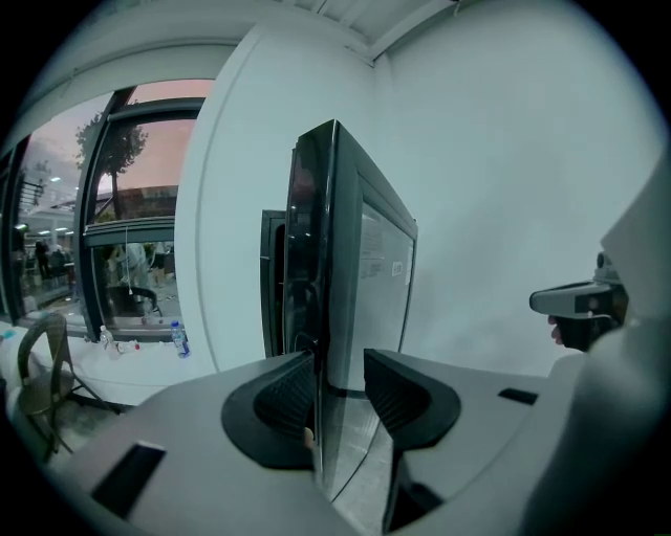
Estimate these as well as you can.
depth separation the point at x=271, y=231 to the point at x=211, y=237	20.8 centimeters
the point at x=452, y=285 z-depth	61.8 centimeters
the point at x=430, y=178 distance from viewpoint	65.3 centimeters
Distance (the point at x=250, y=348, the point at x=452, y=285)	98.1 centimeters
